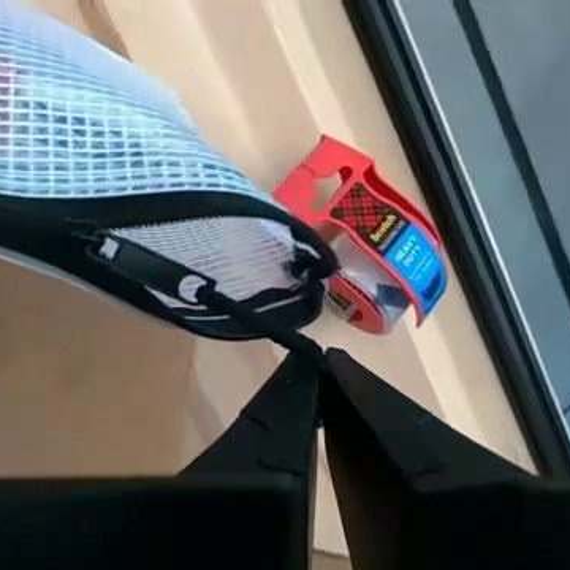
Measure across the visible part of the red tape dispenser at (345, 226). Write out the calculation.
True size ≈ 10.1 cm
Opposite edges: (290, 171), (430, 311)
Size in pixels = √((430 - 290)² + (311 - 171)²) = 198 px
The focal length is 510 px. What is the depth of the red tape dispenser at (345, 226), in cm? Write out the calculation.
Depth = focal length · true size / size in pixels = 510 · 10.1 / 198 = 26.0 cm
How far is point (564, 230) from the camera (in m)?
1.56
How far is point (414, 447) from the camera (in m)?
0.06
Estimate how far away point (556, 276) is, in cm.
154.0
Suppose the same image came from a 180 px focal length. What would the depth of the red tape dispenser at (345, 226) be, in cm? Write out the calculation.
Depth = focal length · true size / size in pixels = 180 · 10.1 / 198 = 9.2 cm
